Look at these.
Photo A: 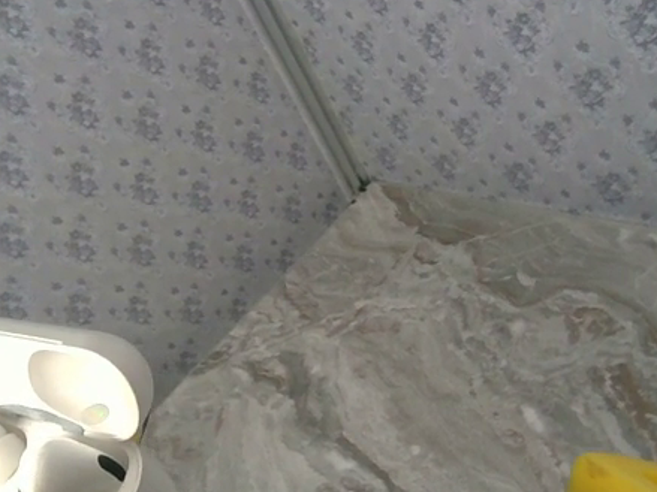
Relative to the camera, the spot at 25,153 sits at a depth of 67.4 cm.
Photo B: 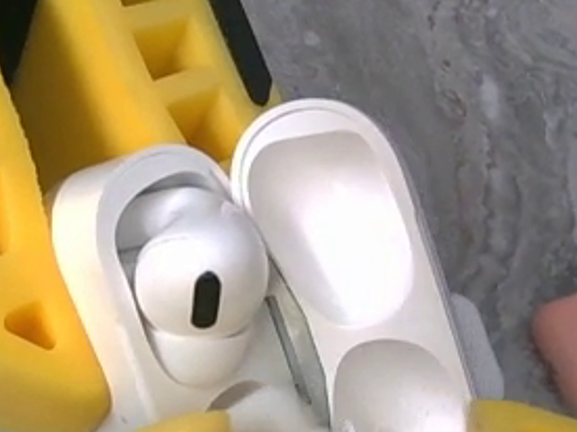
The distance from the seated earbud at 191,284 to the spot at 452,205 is 37.0 cm.
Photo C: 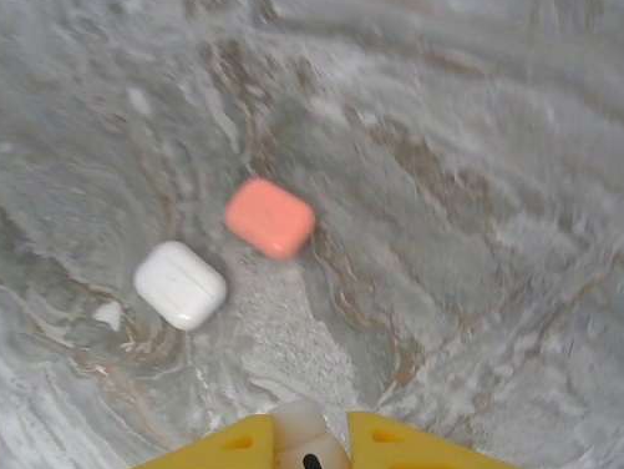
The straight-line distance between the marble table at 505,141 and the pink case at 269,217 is 18.0 cm.
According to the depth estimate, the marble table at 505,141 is 35.6 cm from the camera.
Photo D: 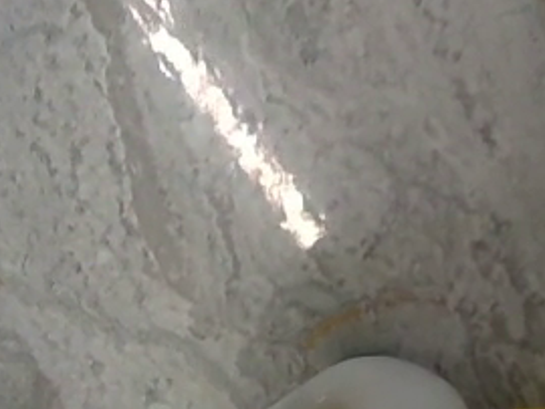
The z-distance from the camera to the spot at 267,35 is 9.7 cm.
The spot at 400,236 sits 9.5 cm from the camera.
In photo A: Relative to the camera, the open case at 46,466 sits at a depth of 10.9 cm.
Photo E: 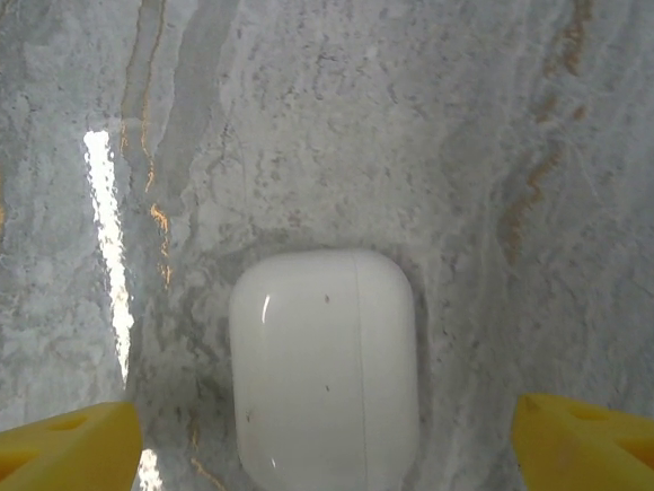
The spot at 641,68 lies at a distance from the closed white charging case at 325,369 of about 11.9 cm.
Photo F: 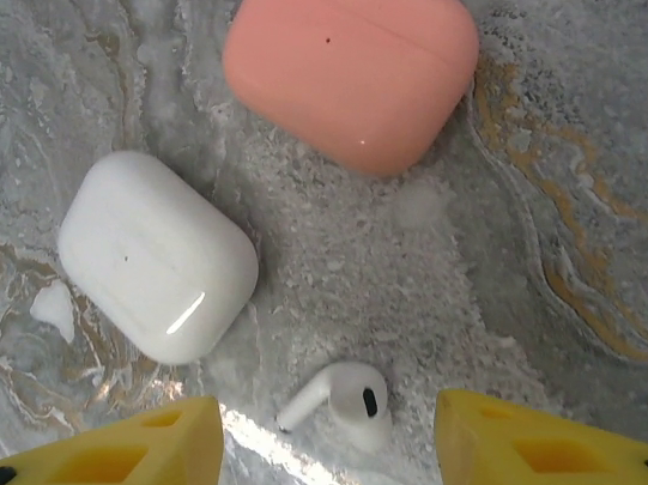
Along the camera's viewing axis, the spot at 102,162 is 12.8 cm out.
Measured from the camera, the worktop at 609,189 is 10.4 cm away.
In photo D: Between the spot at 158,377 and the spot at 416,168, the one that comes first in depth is the spot at 416,168.
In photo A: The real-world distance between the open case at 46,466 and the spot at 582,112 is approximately 63.8 cm.
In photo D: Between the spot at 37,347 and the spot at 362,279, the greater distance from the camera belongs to the spot at 37,347.
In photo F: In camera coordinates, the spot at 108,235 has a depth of 12.5 cm.
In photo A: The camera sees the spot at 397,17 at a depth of 70.6 cm.
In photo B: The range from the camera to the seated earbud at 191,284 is 8.9 cm.
